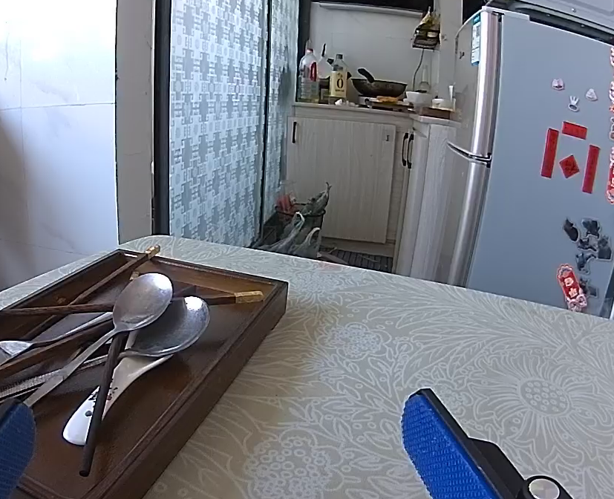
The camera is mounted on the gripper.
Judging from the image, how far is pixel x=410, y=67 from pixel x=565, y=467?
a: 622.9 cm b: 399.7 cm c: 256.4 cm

c: 256.4 cm

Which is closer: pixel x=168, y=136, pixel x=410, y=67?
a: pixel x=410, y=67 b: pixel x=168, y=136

b: pixel x=168, y=136

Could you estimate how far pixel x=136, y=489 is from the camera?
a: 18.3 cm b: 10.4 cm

a: 18.3 cm

